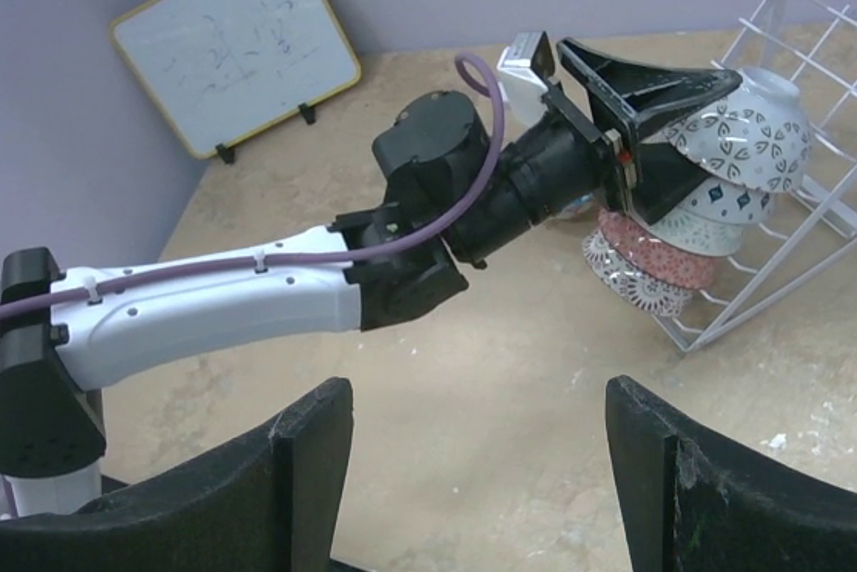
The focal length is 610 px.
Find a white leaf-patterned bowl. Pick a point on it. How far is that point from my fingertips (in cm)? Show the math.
Where the fingertips would meet: pixel (477, 387), depth ≈ 15.0 cm
White leaf-patterned bowl: pixel (746, 137), depth ≈ 42.4 cm
Forward = object depth − fingertip depth = 42.4 − 15.0 = 27.4 cm
Right of the fingertips ≈ 18.8 cm
Down from the fingertips ≈ -14.6 cm
Distance = √(forward² + right² + down²) = √(27.4² + 18.8² + (-14.6)²) = 36.3 cm
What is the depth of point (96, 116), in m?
0.835
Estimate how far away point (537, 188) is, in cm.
40.5
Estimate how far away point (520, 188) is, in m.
0.402
